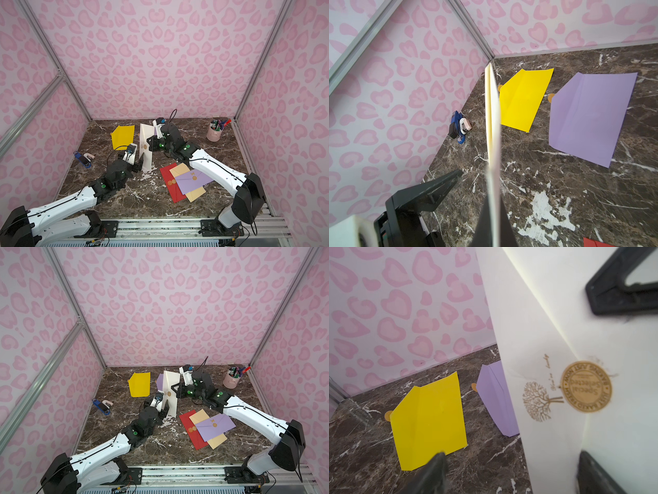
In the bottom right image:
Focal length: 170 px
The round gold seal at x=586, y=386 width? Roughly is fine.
1 in.
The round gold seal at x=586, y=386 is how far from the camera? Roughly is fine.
3 in.
